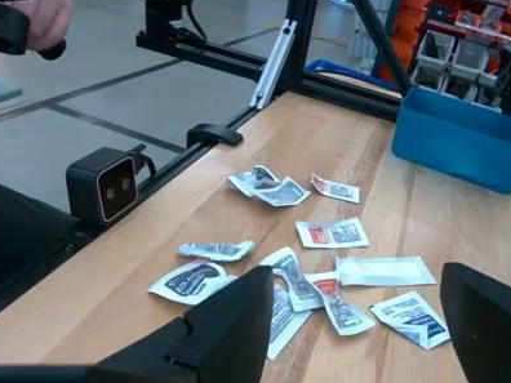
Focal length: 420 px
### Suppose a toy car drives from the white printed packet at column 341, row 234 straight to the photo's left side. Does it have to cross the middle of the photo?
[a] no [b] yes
[b]

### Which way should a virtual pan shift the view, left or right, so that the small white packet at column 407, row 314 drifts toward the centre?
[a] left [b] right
[b]

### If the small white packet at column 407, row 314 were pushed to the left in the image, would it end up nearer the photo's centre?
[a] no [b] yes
[b]

